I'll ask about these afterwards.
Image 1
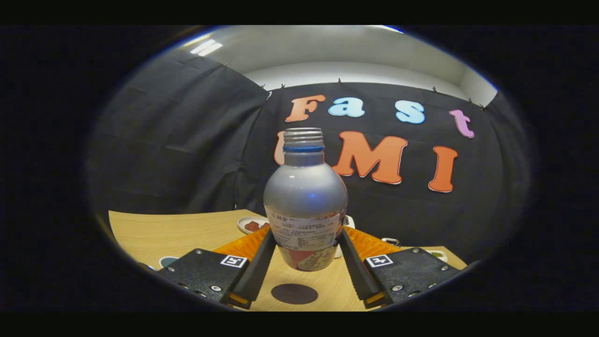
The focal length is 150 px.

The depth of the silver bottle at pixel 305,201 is 3.7 inches.
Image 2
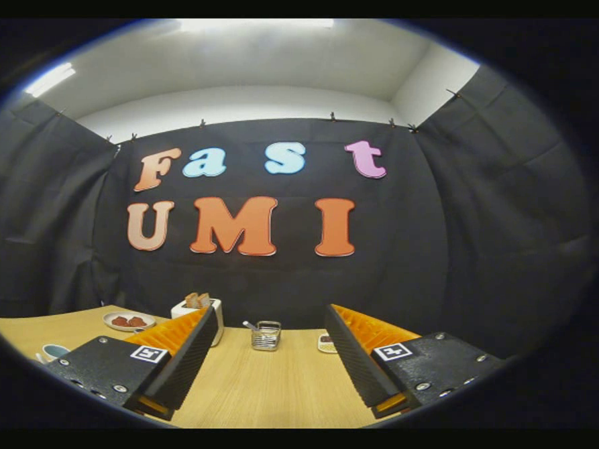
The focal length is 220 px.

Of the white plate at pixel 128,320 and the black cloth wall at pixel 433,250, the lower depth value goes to the white plate.
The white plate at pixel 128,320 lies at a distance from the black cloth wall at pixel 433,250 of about 55.0 inches.
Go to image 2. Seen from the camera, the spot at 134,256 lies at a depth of 34.3 inches.
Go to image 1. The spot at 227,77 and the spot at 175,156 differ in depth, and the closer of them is the spot at 175,156.
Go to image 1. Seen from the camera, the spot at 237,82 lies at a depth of 34.0 inches.
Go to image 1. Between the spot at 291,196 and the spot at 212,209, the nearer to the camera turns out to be the spot at 291,196.
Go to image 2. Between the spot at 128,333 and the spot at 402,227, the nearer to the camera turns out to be the spot at 128,333.
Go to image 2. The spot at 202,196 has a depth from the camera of 36.2 inches.
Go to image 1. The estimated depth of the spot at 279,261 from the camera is 15.6 inches.
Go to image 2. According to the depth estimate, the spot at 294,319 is 32.8 inches from the camera.
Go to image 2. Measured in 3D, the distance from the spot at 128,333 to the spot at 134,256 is 19.6 inches.
